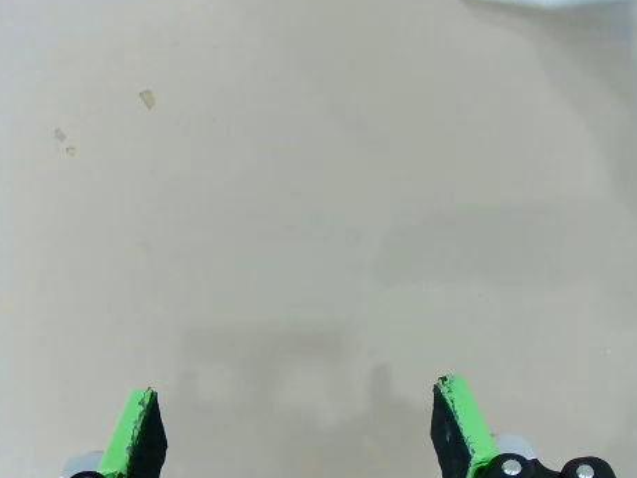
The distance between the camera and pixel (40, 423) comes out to 10 in.
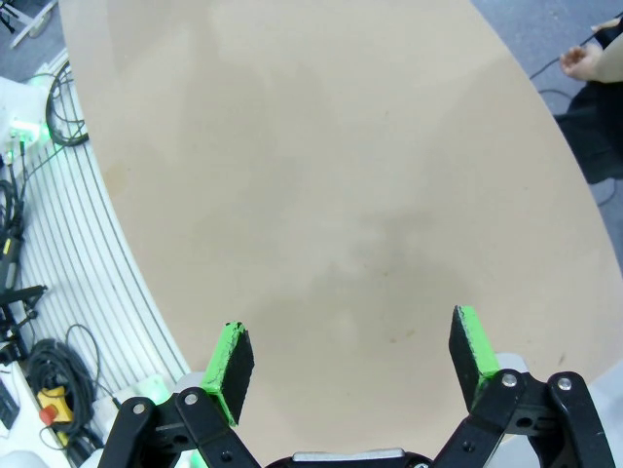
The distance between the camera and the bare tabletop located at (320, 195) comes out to 16 in.
